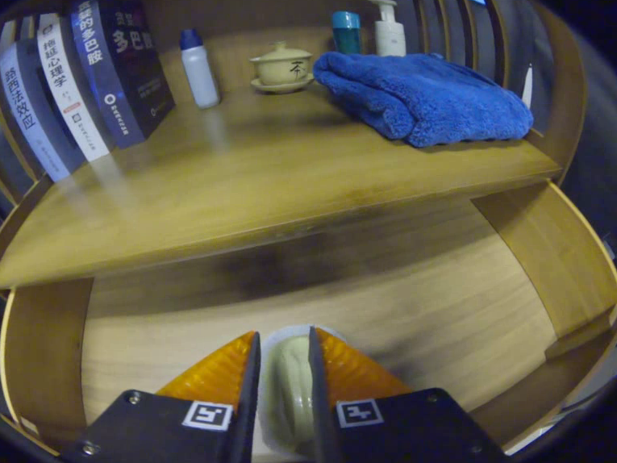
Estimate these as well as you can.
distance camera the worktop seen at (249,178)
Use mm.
Approx. 157 millimetres

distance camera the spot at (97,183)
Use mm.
Approx. 183 millimetres

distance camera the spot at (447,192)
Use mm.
Approx. 139 millimetres

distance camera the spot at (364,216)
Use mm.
Approx. 134 millimetres

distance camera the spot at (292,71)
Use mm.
Approx. 266 millimetres

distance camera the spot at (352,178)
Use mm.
Approx. 150 millimetres

